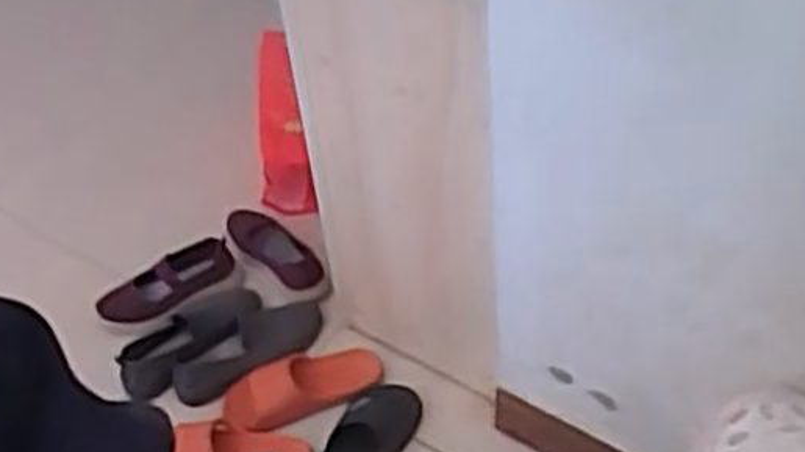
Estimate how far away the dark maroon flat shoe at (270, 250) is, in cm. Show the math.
Edge pixels: (229, 213), (323, 286)
Actual size parallel to the image plane ≈ 20.0 cm
Size in pixels = sqrt((323 - 229)^2 + (286 - 213)^2) = 119 px
Focal length ≈ 1080 px
Depth = focal length * actual size / size in pixels = 1080 * 20.0 / 119 = 181.5 cm
